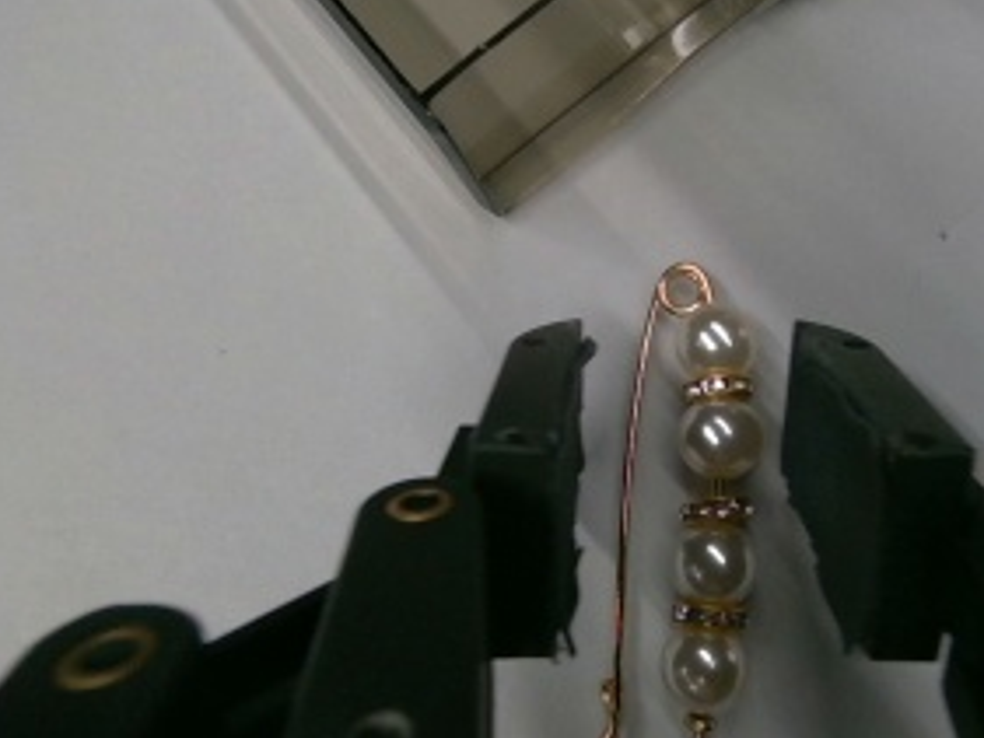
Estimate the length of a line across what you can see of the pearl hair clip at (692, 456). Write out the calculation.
True size ≈ 5.8 cm
Edges: (673, 693), (708, 278)
Size in the image = sqrt((708 - 673)^2 + (693 - 278)^2) = 416 px
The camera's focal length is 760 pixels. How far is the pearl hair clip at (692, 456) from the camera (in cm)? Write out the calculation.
Distance = focal length * true size / size in the image = 760 * 5.8 / 416 = 10.6 cm
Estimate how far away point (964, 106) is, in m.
0.121
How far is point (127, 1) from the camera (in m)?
0.132
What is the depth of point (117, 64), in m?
0.130
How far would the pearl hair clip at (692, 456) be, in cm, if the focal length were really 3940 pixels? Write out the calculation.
Distance = focal length * true size / size in the image = 3940 * 5.8 / 416 = 54.9 cm
